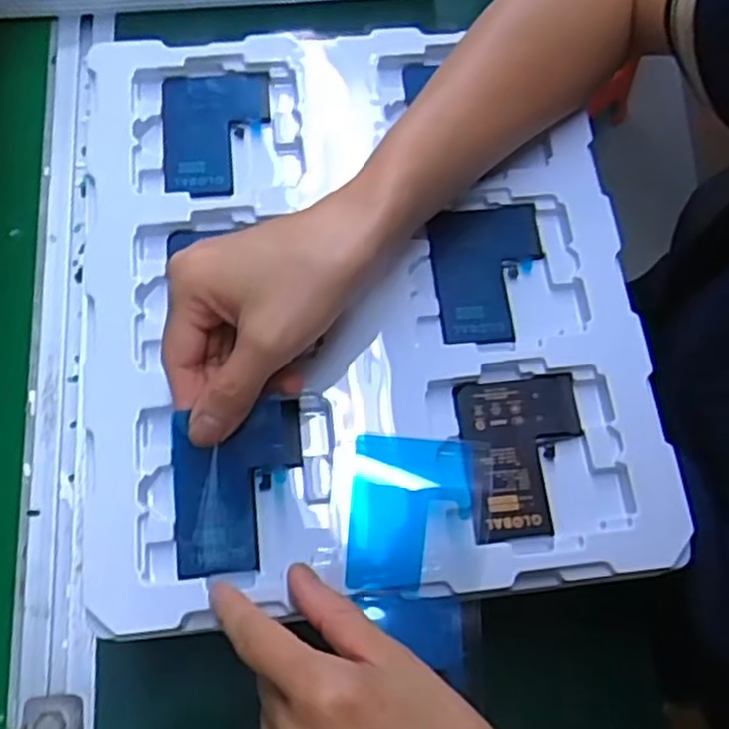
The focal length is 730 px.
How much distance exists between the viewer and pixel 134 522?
1.098ft

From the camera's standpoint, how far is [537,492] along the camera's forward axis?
0.35 metres

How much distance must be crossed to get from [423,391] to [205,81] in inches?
8.77

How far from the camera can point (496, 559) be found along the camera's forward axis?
33.6 centimetres

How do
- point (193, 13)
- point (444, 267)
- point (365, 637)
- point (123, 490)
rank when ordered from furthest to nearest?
point (193, 13)
point (444, 267)
point (123, 490)
point (365, 637)

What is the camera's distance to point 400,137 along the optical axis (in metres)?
0.33

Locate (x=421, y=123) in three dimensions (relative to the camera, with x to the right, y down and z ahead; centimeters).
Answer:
(2.7, -11.2, 33.7)

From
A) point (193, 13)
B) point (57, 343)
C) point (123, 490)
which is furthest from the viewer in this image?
point (193, 13)

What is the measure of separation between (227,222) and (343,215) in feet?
0.34

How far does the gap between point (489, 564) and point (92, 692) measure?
22.0 cm

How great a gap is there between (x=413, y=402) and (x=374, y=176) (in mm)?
111

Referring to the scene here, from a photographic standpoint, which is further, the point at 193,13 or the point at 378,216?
the point at 193,13

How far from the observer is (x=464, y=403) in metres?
0.36

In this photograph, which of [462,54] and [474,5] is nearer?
[462,54]

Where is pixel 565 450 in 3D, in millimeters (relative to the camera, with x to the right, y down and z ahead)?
(100, 43, 360)

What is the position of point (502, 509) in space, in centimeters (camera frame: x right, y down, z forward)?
(6.6, 6.9, 34.8)

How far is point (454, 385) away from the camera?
366 millimetres

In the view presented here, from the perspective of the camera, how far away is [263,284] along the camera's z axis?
0.30 metres

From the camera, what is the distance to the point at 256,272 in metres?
0.30

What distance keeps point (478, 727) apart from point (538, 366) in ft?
0.56

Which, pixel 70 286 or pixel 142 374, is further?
pixel 70 286

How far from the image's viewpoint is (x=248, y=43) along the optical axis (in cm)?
41.5

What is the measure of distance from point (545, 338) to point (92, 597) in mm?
250
